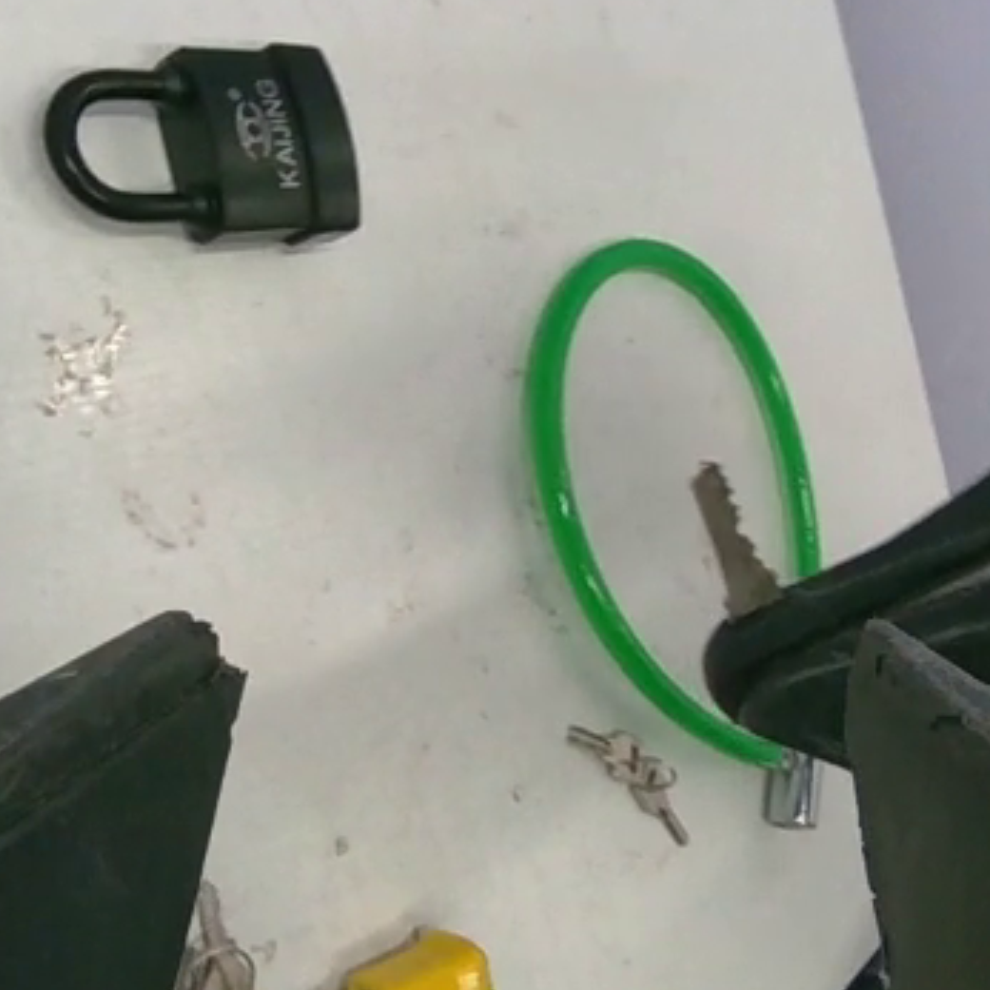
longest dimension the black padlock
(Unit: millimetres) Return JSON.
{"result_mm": 86}

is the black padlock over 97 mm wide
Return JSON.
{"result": false}

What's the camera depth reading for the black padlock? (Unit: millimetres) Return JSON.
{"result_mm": 346}

